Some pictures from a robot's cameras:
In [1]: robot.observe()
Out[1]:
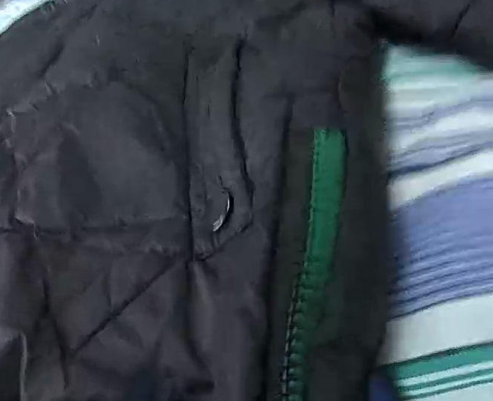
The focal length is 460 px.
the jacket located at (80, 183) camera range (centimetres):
20.3
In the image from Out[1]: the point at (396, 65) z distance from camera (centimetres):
23.6
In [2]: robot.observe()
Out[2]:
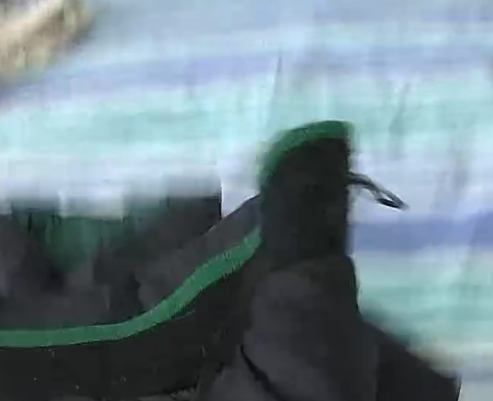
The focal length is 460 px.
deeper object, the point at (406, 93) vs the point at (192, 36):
point at (192, 36)
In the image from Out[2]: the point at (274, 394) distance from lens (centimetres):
8.0
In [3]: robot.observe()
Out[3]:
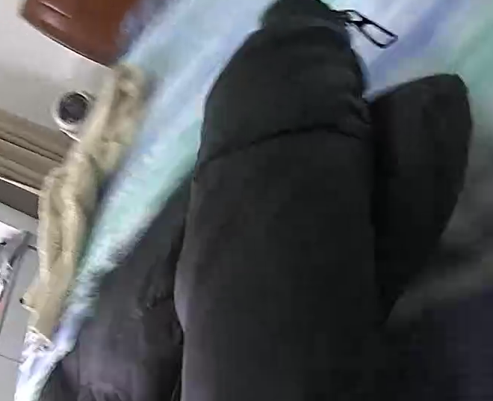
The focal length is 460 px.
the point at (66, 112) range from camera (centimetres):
202.9
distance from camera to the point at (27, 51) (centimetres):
193.6
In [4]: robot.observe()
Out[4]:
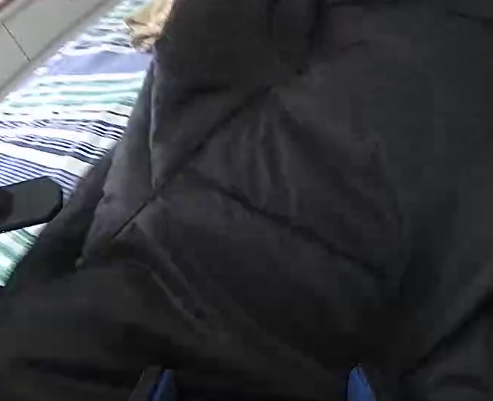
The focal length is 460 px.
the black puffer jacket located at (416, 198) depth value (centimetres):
13.1
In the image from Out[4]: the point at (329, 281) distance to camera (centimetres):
12.7
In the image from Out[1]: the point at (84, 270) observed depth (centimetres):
17.3
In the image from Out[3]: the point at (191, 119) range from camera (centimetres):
55.5
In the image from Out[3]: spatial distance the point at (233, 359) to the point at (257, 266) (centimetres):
2.1
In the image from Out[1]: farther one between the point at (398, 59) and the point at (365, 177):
point at (398, 59)
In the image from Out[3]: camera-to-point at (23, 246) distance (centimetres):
210.9
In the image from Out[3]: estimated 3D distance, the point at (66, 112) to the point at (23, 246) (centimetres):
69.7
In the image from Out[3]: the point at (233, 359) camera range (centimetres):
8.8
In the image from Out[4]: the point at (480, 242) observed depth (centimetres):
12.2
